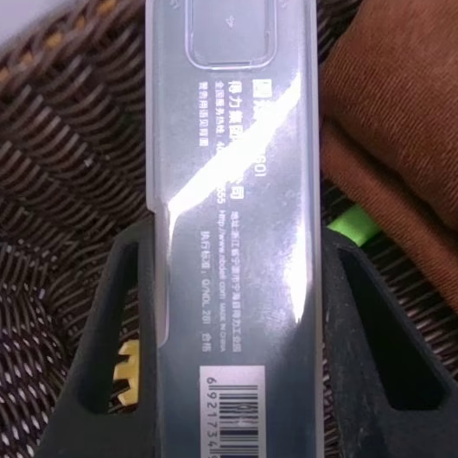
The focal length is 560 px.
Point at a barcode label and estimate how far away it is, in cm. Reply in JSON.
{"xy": [231, 383], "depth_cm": 14.9}
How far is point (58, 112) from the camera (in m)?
0.19
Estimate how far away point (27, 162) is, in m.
0.21
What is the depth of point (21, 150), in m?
0.20
